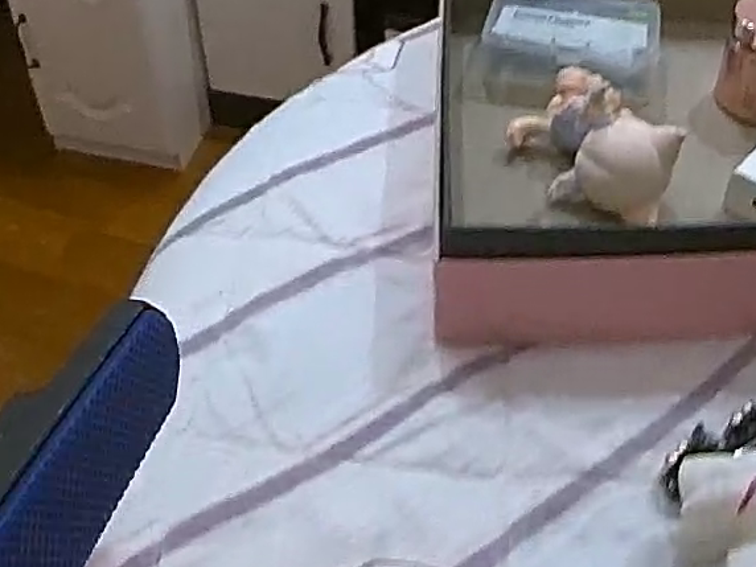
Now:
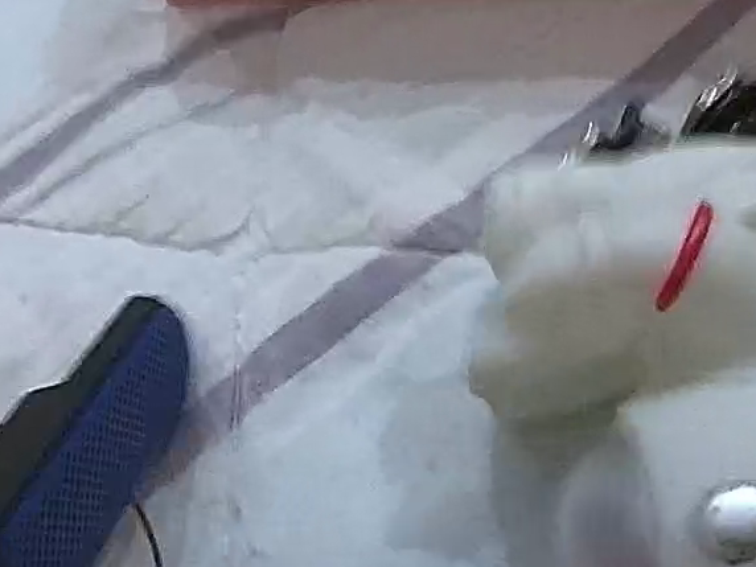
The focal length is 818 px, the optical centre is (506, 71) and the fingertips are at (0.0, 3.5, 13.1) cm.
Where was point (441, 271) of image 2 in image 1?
[601, 488]
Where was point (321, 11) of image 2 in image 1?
[527, 355]
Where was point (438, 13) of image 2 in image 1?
[591, 357]
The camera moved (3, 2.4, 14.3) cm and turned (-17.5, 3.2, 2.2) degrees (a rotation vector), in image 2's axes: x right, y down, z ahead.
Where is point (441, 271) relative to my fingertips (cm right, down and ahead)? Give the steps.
In image 1: (601, 488)
Lens distortion: too large to triangulate
Estimated depth ≈ 12.4 cm
Right of the camera = (x − centre x) × depth / focal length = (441 − 506) × 12.4 / 818 = -1.0 cm
Down from the camera = (y − centre y) × depth / focal length = (271 − 71) × 12.4 / 818 = 3.0 cm
Offset = (right, down, depth) − fingertips = (-1.0, 3.0, 12.4) − (0.0, 3.5, 13.1) = (-1.0, -0.5, -0.7) cm
Would the fingertips close on that exact spot? yes
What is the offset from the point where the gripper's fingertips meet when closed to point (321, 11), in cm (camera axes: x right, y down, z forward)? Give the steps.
In image 1: (527, 355)
Lens distortion: small
Without the rotation = (527, 355) rotated by (17.5, -3.2, -2.2) degrees = (487, 94)
Disparity in x = 487 − 321 = 166 px
Pixels from centre = 487 − 506 = -19 px
Depth = (focal length × move right − pixels from centre × move ahead) / disparity = (818 × 3 − (-19) × 14.3) / 166 = (2454 − (-271.7)) / 166 = 2725.7 / 166 = 16.4 cm
Right of the camera = (x − centre x) × depth / focal length = (321 − 506) × 16.4 / 818 = -3.7 cm
Down from the camera = (y − centre y) × depth / focal length = (11 − 71) × 16.4 / 818 = -1.2 cm
Offset = (right, down, depth) − fingertips = (-3.7, -1.2, 16.4) − (0.0, 3.5, 13.1) = (-3.7, -4.7, 3.3) cm
Would the fingertips close on that exact spot? no
